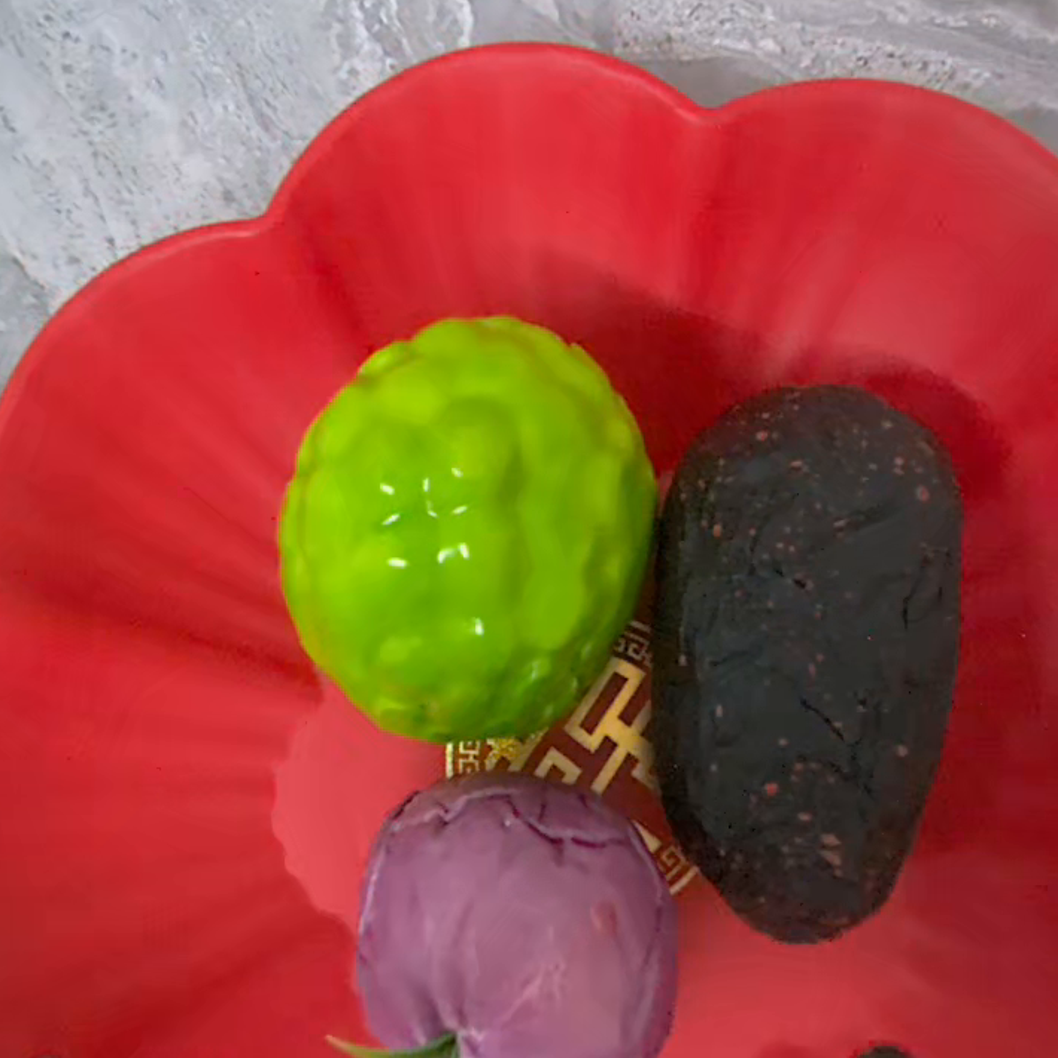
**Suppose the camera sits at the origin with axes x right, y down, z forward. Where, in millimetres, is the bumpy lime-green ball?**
2, -6, 154

